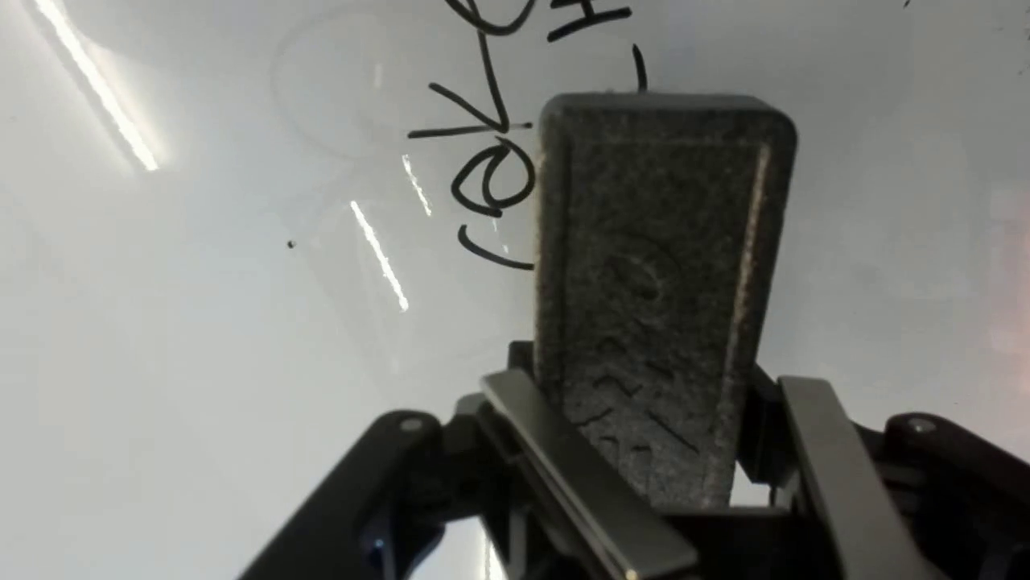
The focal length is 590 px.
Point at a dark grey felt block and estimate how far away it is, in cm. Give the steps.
Location: (666, 166)
Edge pixels: (537, 296), (765, 304)
Apparent size = sqrt((765 - 537)**2 + (304 - 296)**2) = 228 px
Actual size ~ 4.9 cm
Distance = focal length * actual size / apparent size = 590 * 4.9 / 228 = 12.7 cm
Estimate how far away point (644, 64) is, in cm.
19.8
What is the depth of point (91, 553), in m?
0.291
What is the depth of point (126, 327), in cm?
23.4
